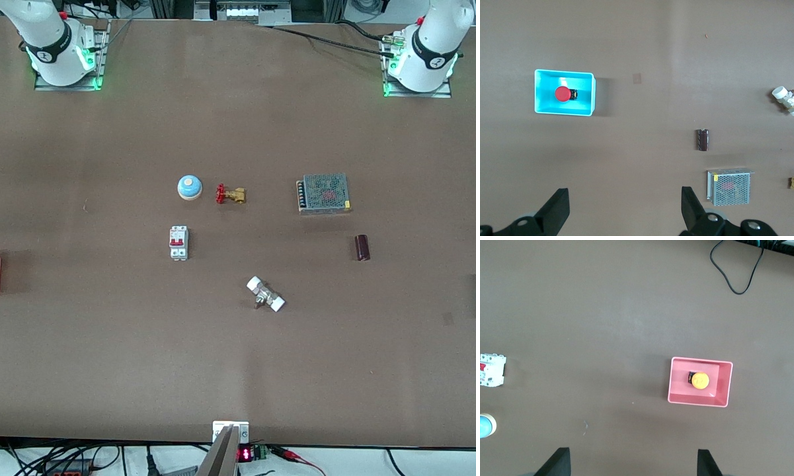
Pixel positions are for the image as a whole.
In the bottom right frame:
Tool tip moves 20 cm along its heading. Still short of the pink-red box at <698, 399> afterwards?
Yes.
Give the vertical distance between the gripper's pointing direction and the yellow button at <699, 381> in the hand-mounted camera view.
Up 0.8 cm.
Which way, and how far, should the hand shift sideways to be centered on the pink-red box at <698, 399>?
Right 13.9 cm.
Determine the axial distance between the fingertips and the yellow button at <699, 381>.
33.8 cm.
